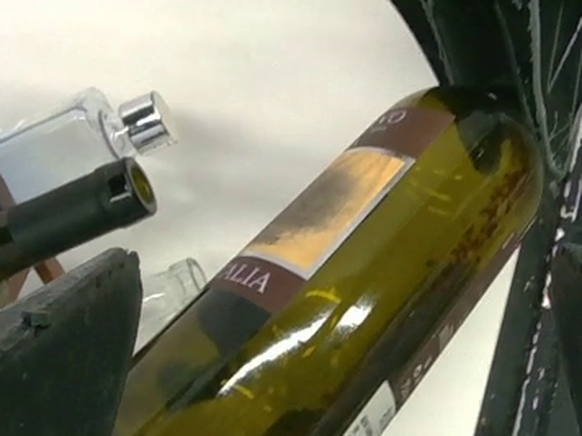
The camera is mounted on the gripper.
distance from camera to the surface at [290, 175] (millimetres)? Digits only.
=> 546
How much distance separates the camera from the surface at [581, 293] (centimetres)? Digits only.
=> 12.5
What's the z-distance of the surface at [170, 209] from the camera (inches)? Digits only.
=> 22.2
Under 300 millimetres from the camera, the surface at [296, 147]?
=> no
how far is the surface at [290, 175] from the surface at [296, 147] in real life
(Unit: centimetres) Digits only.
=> 2.3
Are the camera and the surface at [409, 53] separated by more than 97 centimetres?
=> no
